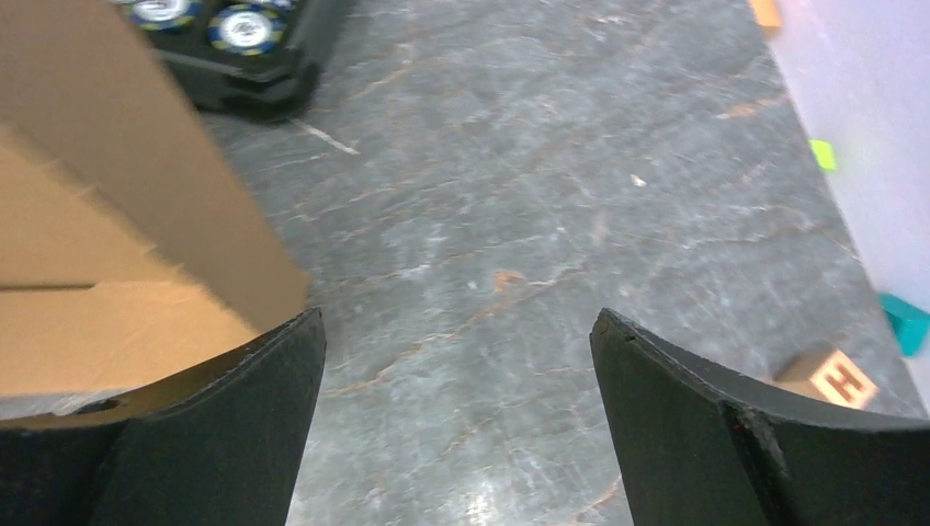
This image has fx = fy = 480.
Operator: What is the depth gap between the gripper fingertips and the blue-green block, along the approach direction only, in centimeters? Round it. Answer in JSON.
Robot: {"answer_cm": 10}
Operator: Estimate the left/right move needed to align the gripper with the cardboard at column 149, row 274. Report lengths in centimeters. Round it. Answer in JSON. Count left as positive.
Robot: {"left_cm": 18}
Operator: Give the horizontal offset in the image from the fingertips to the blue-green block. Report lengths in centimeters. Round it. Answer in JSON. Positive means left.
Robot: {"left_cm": -32}
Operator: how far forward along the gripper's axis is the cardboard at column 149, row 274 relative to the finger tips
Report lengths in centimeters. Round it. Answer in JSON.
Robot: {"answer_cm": 9}
